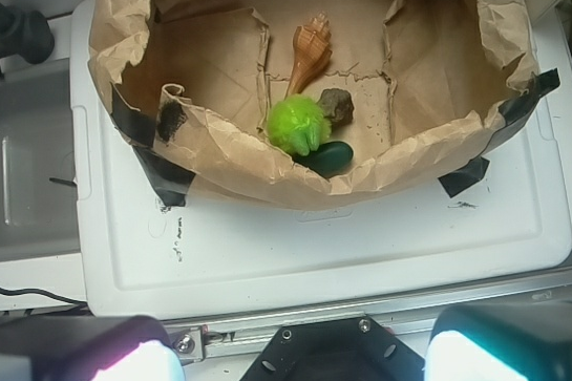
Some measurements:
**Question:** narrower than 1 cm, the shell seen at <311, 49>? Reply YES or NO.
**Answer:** NO

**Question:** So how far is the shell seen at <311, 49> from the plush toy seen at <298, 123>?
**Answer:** 8.2 cm

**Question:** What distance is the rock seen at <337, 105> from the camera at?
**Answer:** 27.0 cm

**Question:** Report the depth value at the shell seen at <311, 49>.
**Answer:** 27.3 cm

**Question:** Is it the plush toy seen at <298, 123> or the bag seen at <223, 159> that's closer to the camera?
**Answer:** the bag

